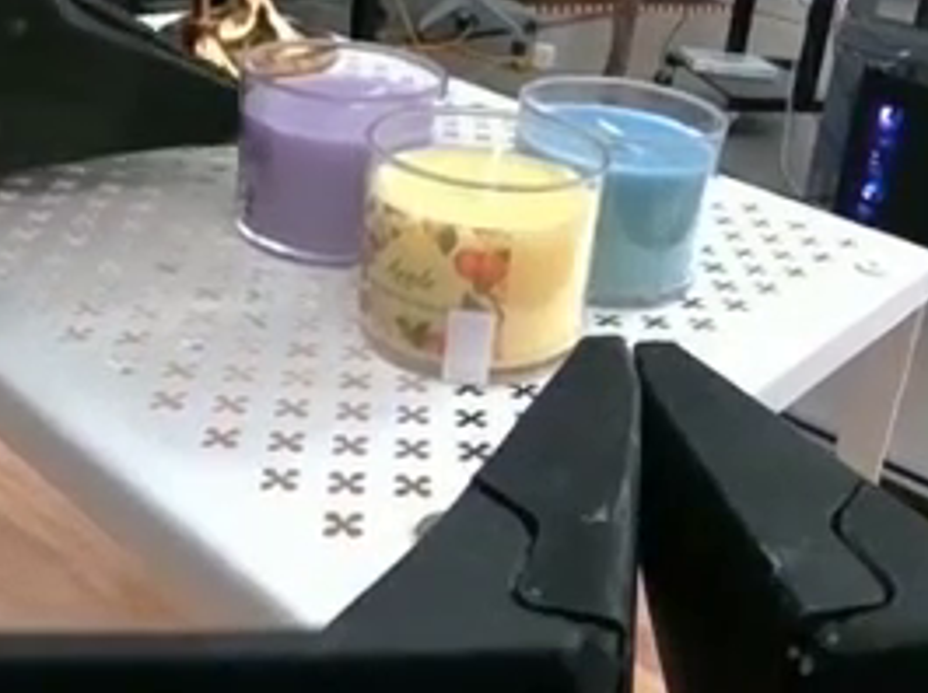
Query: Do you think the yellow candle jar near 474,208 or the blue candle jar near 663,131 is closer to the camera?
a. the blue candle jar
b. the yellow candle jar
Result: b. the yellow candle jar
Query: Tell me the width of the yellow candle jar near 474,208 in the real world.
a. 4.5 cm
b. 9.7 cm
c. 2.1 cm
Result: a. 4.5 cm
